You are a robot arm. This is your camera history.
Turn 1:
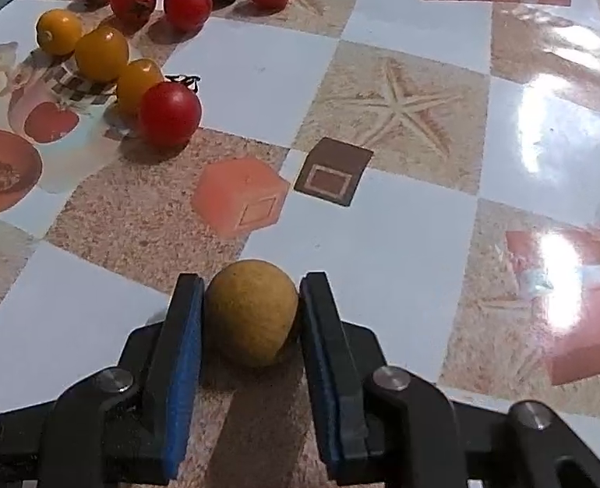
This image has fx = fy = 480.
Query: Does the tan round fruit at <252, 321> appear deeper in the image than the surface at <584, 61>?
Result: No.
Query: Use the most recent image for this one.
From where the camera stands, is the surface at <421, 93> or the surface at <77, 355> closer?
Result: The surface at <77, 355>.
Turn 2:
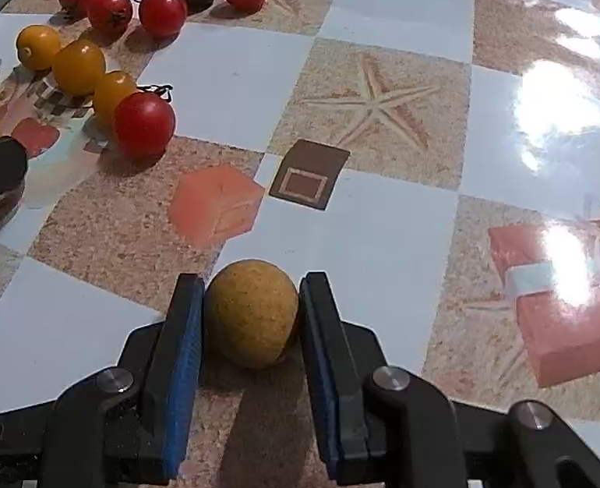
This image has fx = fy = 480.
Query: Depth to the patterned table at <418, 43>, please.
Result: 178 millimeters.
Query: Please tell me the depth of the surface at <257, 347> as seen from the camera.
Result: 108 millimeters.
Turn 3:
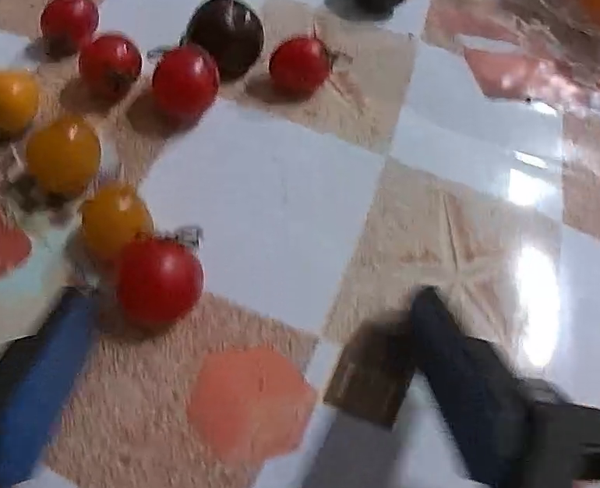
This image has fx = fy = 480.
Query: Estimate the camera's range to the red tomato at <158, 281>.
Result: 106 millimeters.
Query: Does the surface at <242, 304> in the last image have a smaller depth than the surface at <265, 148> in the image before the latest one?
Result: Yes.
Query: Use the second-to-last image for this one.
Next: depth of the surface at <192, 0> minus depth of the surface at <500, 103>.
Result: 29 millimeters.
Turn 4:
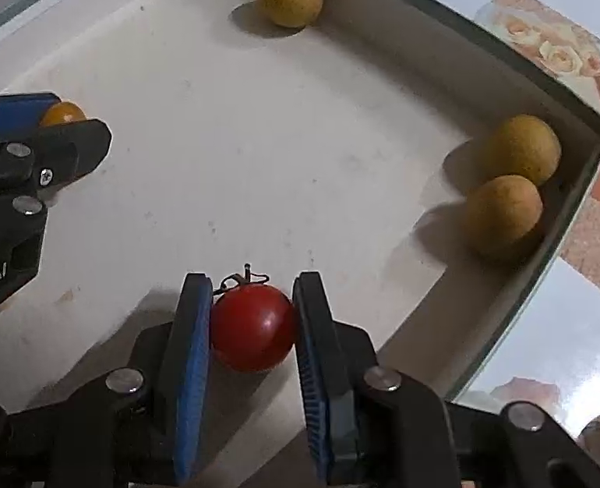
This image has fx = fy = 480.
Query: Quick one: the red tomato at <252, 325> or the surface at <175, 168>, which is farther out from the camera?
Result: The surface at <175, 168>.
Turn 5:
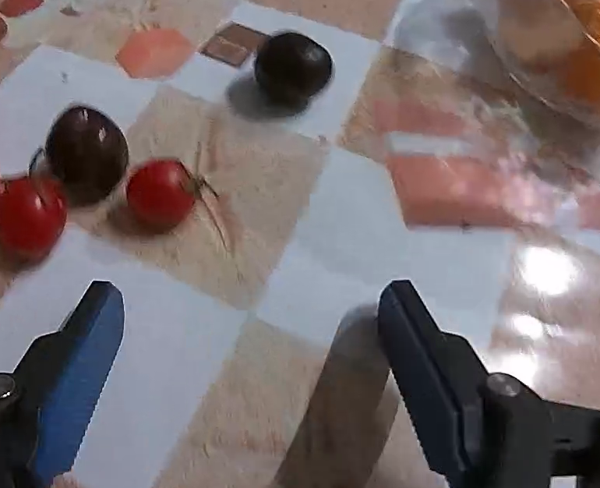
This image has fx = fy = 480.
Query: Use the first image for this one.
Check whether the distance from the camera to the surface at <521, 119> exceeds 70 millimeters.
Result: Yes.
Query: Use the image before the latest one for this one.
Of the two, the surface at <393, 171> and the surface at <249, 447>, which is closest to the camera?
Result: The surface at <249, 447>.
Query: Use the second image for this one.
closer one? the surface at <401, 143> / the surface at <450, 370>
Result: The surface at <450, 370>.
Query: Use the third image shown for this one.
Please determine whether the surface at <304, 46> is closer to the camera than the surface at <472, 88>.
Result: Yes.
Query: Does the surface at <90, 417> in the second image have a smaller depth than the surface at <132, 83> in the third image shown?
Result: Yes.
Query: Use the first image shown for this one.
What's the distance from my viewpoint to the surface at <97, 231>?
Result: 145 millimeters.
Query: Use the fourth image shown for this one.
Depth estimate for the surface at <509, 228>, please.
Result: 125 millimeters.
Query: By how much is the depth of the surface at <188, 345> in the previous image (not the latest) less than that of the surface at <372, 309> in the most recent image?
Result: 41 millimeters.
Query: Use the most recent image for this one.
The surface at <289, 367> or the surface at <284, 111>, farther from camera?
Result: The surface at <284, 111>.
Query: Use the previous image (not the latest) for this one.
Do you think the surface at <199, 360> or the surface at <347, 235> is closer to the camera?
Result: The surface at <199, 360>.
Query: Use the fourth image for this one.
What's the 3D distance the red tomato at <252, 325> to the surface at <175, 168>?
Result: 71 millimeters.
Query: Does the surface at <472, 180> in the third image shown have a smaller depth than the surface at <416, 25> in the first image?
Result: Yes.
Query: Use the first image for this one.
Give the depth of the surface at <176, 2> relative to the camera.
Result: 176 millimeters.
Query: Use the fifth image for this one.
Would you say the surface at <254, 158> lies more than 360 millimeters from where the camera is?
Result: No.
